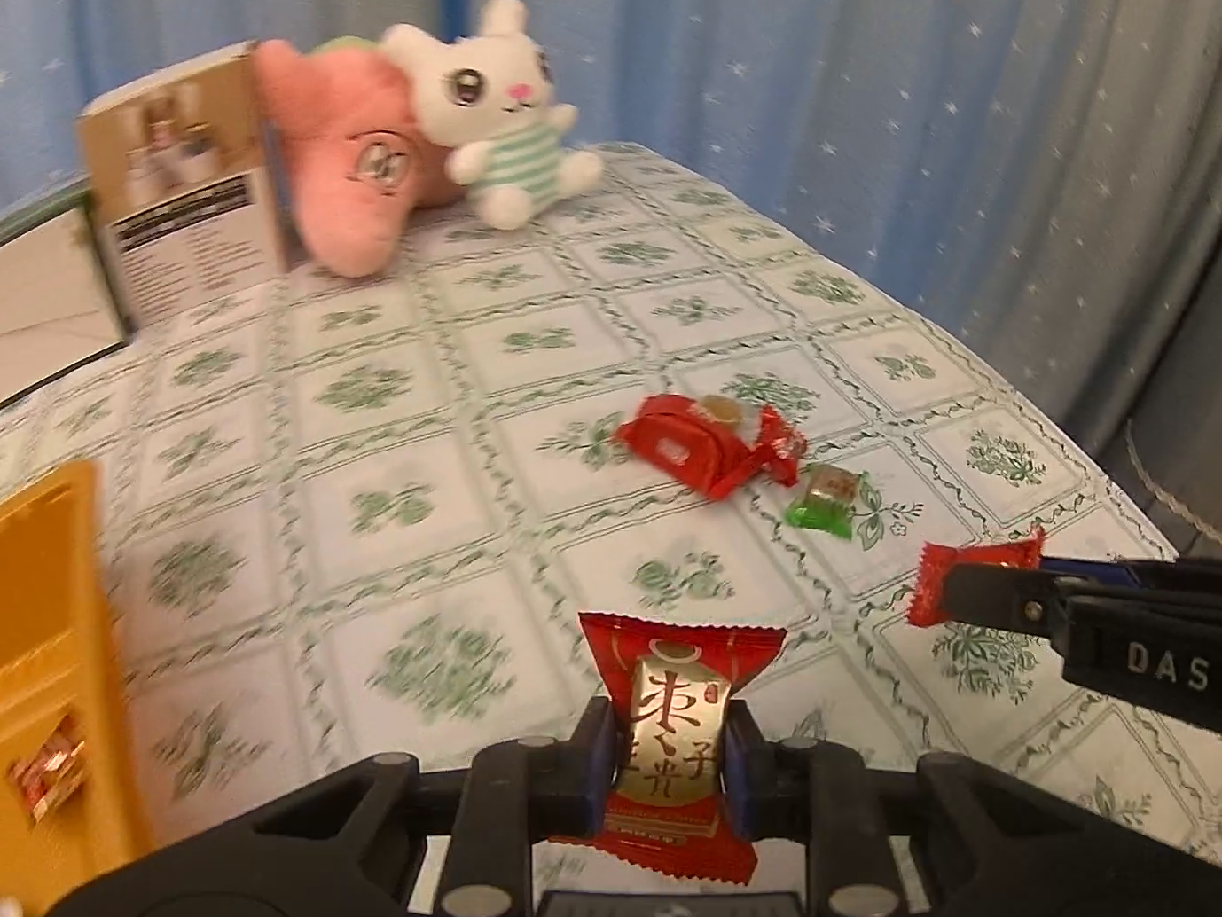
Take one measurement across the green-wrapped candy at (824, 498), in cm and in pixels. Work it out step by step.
Real span ≈ 3.1 cm
Opposite edges: (817, 529), (833, 465)
Apparent span = √((833 − 817)² + (529 − 465)²) = 66 px
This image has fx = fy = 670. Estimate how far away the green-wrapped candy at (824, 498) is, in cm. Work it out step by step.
Depth = focal length × real span ÷ apparent span = 670 × 3.1 ÷ 66 = 31.5 cm
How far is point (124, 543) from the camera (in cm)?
24.8
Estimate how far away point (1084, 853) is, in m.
0.061
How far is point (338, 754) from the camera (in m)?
0.207
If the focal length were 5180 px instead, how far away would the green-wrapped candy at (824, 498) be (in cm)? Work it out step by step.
Depth = focal length × real span ÷ apparent span = 5180 × 3.1 ÷ 66 = 243.3 cm
